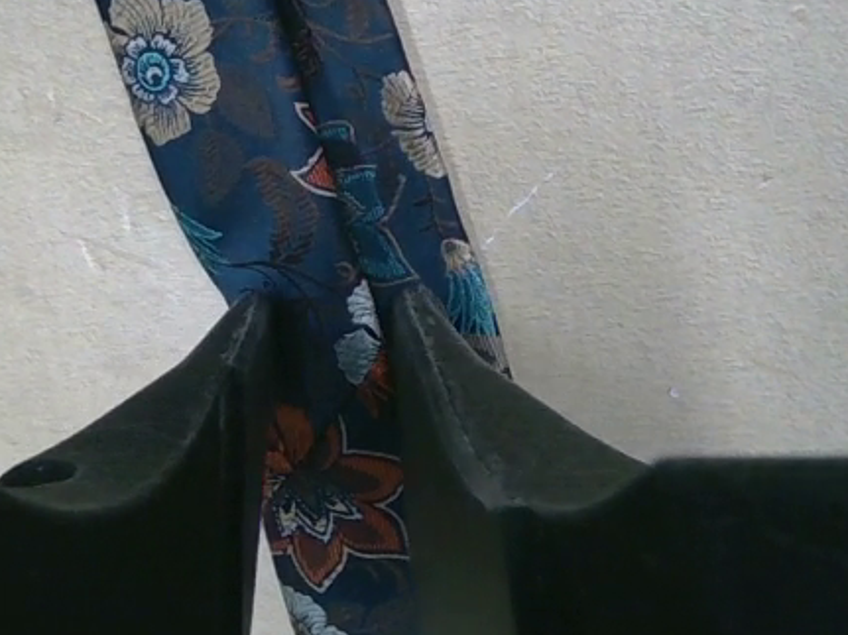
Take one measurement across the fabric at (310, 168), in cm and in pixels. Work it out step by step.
Real size ≈ 4.5 cm
Edge pixels: (177, 213), (431, 128)
Size in pixels = √((431 - 177)² + (213 - 128)²) = 268 px
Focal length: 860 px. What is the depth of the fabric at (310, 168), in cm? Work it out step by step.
Depth = focal length · real size / size in pixels = 860 · 4.5 / 268 = 14.4 cm
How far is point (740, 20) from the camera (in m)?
0.134
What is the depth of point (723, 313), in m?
0.144
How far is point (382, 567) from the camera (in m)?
0.149
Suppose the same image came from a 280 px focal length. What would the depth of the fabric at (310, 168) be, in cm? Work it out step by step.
Depth = focal length · real size / size in pixels = 280 · 4.5 / 268 = 4.7 cm
